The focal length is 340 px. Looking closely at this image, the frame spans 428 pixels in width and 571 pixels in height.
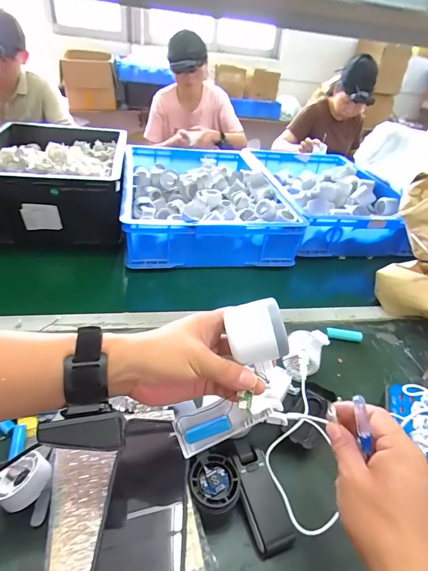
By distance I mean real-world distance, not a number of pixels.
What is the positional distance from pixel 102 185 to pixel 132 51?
225.2 cm

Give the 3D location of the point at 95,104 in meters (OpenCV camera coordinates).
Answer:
(-0.803, -1.223, 2.262)

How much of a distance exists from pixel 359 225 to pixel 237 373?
671mm

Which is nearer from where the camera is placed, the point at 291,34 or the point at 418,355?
the point at 418,355

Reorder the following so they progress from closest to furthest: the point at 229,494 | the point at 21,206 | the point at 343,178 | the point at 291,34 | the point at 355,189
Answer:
the point at 229,494 < the point at 21,206 < the point at 355,189 < the point at 343,178 < the point at 291,34

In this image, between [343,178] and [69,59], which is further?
[69,59]

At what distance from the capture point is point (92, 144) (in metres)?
1.027

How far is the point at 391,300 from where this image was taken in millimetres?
688

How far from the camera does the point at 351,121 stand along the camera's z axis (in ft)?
5.694

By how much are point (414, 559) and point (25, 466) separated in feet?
1.241

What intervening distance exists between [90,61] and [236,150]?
156.3 cm

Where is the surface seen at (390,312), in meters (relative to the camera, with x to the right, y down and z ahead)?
(0.373, 0.058, 0.709)

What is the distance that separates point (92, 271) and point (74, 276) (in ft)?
0.148

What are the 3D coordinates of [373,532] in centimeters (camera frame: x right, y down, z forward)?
(12.2, 18.8, 25.6)

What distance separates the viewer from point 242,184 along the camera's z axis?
0.934m

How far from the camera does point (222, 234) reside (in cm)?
73.0

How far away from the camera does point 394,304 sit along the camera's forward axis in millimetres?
687

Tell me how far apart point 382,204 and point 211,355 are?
3.079 ft

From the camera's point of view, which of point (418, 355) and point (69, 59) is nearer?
point (418, 355)

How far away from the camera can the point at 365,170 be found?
3.901 ft

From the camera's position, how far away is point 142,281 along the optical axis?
2.527 ft

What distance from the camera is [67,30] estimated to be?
223.9 cm

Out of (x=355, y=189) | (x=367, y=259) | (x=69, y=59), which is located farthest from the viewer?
(x=69, y=59)
